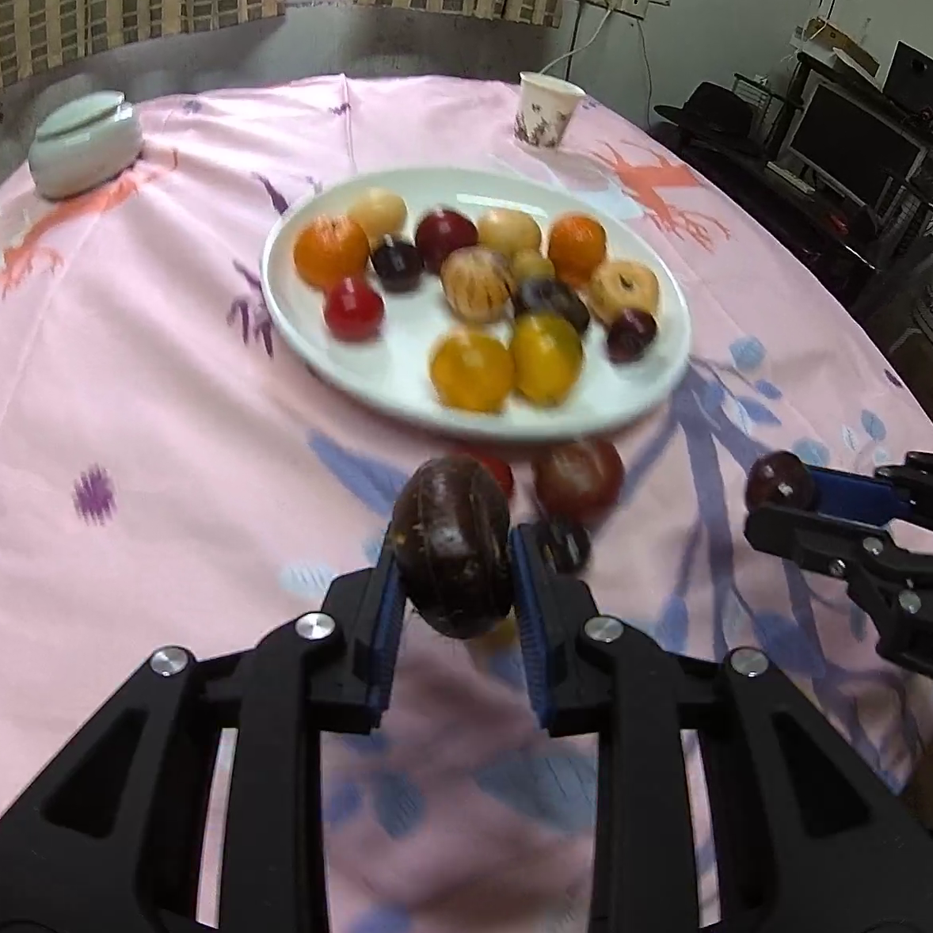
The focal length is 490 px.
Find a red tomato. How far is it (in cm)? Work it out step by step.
Pixel: (353, 307)
Edge pixels: (354, 277), (354, 341)
Apparent size = 341 - 277 = 64 px
Real size ≈ 3.3 cm
Depth = focal length × real size / apparent size = 490 × 3.3 / 64 = 25.3 cm
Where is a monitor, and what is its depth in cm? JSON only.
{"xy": [828, 128], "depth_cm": 95.8}
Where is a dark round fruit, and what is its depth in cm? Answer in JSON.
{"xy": [450, 522], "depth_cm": 10.0}
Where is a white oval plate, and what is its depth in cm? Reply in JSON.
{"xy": [384, 371], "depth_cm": 24.1}
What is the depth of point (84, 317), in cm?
24.4
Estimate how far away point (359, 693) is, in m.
0.067
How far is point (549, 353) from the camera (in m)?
0.221
